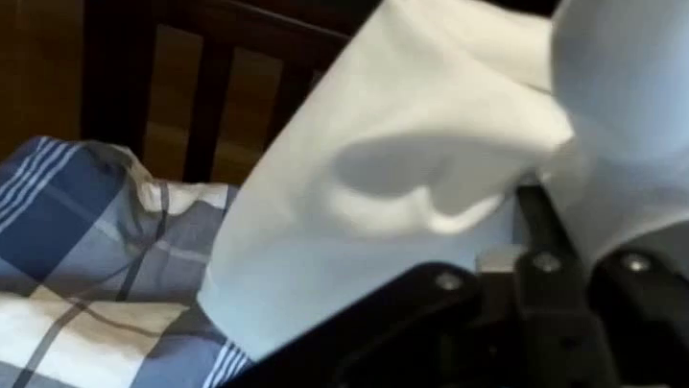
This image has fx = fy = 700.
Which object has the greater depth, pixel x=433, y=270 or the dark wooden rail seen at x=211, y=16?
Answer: dark wooden rail seen at x=211, y=16
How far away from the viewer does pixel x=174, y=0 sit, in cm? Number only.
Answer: 81.8
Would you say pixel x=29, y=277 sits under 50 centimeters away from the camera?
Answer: Nope
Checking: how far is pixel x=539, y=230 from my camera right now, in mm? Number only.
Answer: 140
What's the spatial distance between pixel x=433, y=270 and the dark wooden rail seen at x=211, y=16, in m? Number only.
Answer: 0.763
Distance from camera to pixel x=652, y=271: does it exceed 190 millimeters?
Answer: Nope
